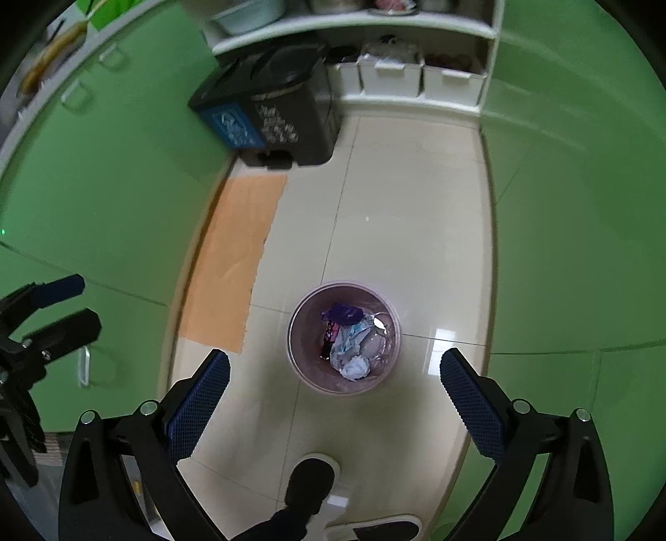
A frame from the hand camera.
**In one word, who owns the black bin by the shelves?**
Unknown

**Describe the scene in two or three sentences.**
The view looks down on a narrow room with pale floor tiles and glossy green cabinet fronts on both sides. A round bucket with some rubbish in it stands on the floor, and a black bin sits near white shelves holding containers at the far end. Part of a person's feet and the dark gripper fingers show near the bottom.

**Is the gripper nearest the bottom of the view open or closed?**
It is open.

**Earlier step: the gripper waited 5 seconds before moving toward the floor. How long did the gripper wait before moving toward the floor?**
5 seconds

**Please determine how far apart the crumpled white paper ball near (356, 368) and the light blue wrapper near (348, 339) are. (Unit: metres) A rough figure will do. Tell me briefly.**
Approximately 0.07 m.

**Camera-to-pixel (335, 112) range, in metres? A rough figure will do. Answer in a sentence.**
The camera is 0.75 m from pixel (335, 112).

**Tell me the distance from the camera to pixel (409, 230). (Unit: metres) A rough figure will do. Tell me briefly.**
Close to 0.69 m.

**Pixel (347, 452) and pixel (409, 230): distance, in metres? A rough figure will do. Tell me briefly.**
Somewhere around 0.63 m.

